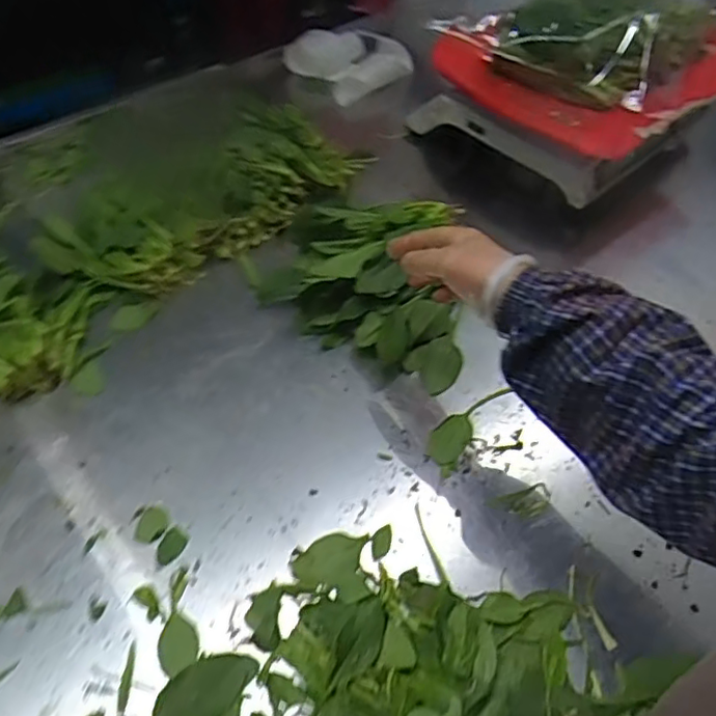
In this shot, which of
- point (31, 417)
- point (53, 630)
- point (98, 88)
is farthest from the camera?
point (98, 88)

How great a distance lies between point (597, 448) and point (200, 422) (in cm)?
37.2

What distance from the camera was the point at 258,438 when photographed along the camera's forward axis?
62.1cm

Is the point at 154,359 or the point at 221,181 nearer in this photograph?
the point at 154,359

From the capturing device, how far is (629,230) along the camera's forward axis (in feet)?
3.587

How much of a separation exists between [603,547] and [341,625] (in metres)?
0.240

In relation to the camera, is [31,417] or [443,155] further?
[443,155]

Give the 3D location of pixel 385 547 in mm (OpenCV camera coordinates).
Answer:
(24, 167, 555)

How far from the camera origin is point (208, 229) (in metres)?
0.748

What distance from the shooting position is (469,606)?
1.699 feet

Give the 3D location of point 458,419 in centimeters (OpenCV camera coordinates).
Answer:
(10.1, 6.2, 63.4)

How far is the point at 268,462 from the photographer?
60.6 centimetres

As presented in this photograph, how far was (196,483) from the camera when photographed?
588 millimetres

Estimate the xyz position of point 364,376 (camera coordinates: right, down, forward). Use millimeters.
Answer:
(7, 19, 668)

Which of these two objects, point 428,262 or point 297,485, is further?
point 297,485

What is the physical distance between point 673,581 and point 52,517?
546 mm

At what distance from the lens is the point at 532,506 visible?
0.578 m

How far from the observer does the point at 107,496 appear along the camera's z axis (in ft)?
1.905

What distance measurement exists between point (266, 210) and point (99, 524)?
411 millimetres

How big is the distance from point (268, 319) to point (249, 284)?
2.28 inches

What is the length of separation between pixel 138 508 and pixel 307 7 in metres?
0.731

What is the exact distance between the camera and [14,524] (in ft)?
1.851

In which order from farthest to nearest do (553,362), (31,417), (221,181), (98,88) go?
1. (98,88)
2. (221,181)
3. (31,417)
4. (553,362)
